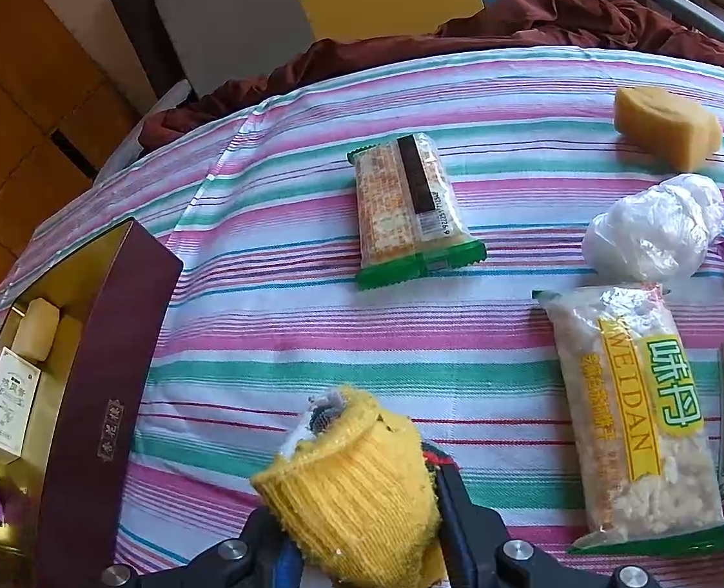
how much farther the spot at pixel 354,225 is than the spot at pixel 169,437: 4.6 cm
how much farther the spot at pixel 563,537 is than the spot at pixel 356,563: 3.1 cm
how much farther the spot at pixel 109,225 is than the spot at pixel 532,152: 19.1 cm
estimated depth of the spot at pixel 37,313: 30.4 cm
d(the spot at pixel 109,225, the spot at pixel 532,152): 44.9 cm
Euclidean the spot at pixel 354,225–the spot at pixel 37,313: 33.5 cm
